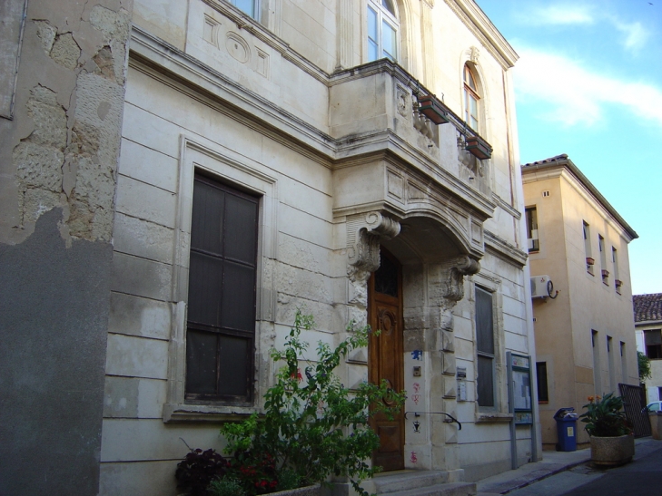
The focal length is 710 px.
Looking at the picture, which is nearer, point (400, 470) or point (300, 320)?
point (300, 320)

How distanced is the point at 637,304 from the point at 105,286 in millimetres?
38724

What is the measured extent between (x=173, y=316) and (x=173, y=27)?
2.87 m

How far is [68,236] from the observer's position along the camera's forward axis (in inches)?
172

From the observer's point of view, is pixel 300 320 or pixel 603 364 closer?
pixel 300 320

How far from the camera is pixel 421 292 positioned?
417 inches

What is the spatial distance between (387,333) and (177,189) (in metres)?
4.50

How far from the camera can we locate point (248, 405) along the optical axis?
7.21 meters

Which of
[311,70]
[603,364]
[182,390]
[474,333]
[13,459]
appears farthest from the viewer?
[603,364]

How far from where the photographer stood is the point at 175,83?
22.7ft

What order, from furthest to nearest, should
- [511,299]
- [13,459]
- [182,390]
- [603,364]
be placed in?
[603,364], [511,299], [182,390], [13,459]

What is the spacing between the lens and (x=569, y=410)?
17316 mm

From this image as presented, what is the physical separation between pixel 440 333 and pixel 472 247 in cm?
137

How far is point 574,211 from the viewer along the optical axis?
2099cm

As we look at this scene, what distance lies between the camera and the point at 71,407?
4214 mm

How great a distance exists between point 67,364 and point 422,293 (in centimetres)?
699

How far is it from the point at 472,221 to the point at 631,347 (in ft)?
55.2

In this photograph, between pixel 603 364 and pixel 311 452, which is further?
pixel 603 364

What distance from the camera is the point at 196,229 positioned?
703cm

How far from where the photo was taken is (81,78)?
4651 millimetres

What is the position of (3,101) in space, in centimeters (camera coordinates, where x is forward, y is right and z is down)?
(416, -191, -86)

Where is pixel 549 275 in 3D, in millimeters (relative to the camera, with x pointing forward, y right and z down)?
(19754, 6058, 754)

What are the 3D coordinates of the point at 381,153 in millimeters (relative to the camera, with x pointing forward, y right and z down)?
(8571, 611, -1134)
